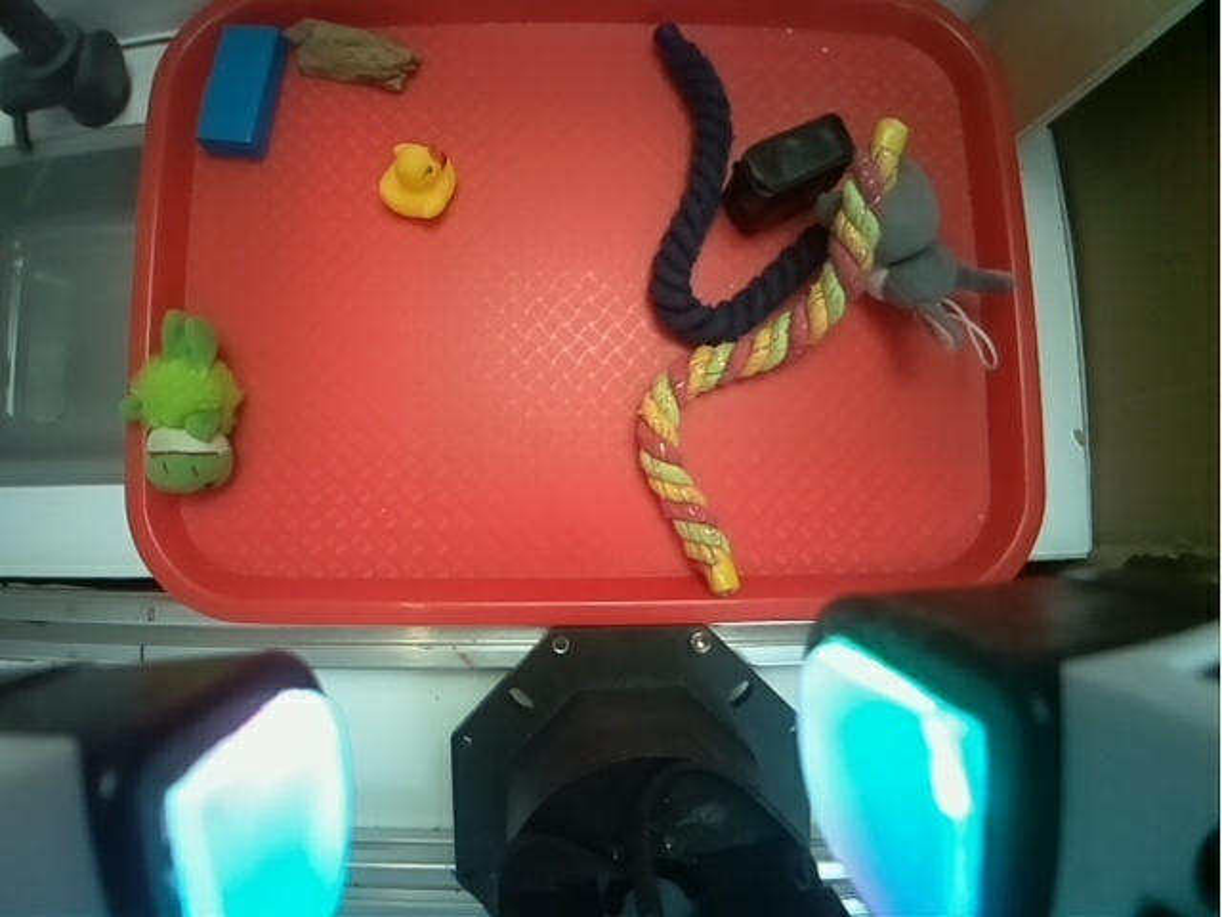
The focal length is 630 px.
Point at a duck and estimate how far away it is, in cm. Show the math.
Location: (419, 182)
Edges: (404, 217), (434, 149)
Size in the image = √((434 - 404)² + (217 - 149)²) = 74 px
Physical size ≈ 3.3 cm
Distance from the camera = focal length · physical size / size in the image = 630 · 3.3 / 74 = 28.1 cm
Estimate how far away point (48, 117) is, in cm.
28.8
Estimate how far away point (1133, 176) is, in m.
0.269
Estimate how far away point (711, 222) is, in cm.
28.7
